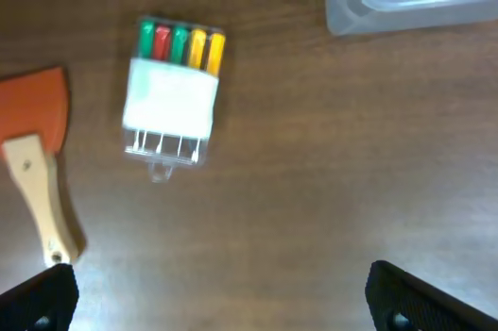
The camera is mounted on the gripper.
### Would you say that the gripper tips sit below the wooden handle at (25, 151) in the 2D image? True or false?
True

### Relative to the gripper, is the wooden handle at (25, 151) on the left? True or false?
True

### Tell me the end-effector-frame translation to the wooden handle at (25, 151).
6.9 inches to the left, then 1.2 inches down, then 6.9 inches forward

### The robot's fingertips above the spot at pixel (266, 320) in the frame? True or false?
True

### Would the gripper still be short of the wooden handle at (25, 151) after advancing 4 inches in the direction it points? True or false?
True

